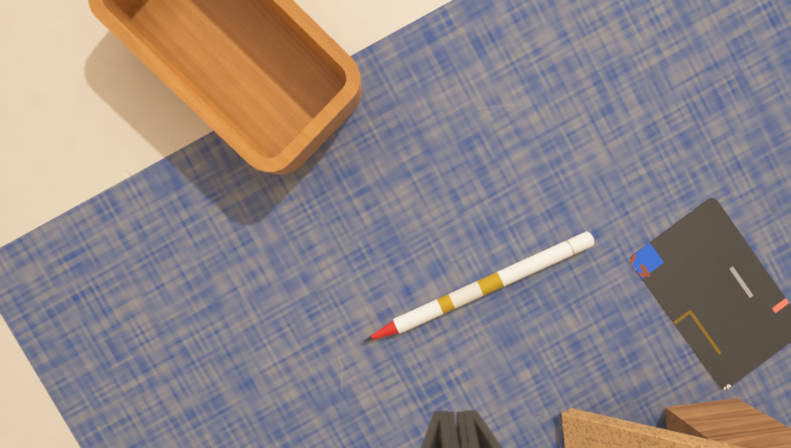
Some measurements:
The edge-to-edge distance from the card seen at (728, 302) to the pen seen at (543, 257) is 0.022 m.
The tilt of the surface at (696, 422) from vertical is 0 deg.
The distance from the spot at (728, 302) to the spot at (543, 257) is 0.101 m.
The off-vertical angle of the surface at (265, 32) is 90 deg.
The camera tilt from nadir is 3 deg.
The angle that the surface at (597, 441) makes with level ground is 52 deg.
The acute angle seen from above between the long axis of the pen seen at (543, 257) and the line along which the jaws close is 23 deg.
